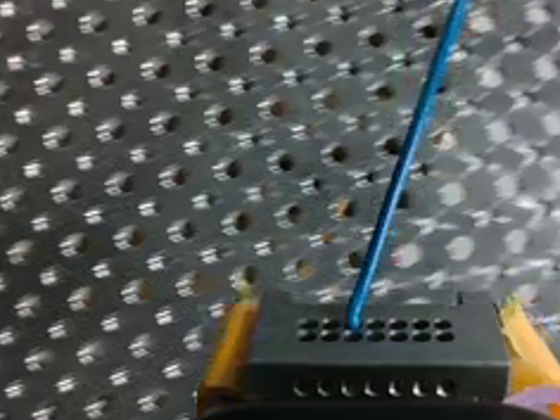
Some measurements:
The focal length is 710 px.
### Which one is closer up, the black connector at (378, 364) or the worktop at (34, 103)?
Measured from the camera, the closer of the black connector at (378, 364) and the worktop at (34, 103) is the black connector.

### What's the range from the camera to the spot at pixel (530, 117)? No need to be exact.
The picture puts the spot at pixel (530, 117) at a depth of 247 mm.

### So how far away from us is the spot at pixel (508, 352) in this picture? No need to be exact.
In this image, the depth of the spot at pixel (508, 352) is roughly 107 mm.

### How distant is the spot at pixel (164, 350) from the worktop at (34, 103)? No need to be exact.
Going straight from the worktop at (34, 103) to the spot at pixel (164, 350) covers 102 mm.

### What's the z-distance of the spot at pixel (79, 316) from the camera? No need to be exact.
In this image, the depth of the spot at pixel (79, 316) is roughly 271 mm.

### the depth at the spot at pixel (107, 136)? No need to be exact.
The scene depth at the spot at pixel (107, 136) is 273 mm.

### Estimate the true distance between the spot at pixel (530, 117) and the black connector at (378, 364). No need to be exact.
Measured point to point, the spot at pixel (530, 117) and the black connector at (378, 364) are 171 mm apart.

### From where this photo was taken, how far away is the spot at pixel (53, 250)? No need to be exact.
The picture puts the spot at pixel (53, 250) at a depth of 274 mm.

